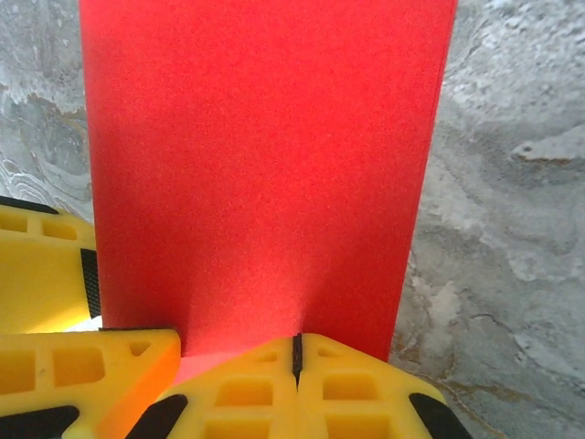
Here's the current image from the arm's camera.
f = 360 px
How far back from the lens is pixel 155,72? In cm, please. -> about 8.7 centimeters
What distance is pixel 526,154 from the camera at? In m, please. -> about 0.062 meters
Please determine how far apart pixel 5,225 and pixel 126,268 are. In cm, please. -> about 4.2 centimeters
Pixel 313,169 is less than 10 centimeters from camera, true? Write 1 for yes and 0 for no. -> 1
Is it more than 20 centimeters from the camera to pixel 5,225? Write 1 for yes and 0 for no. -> 0
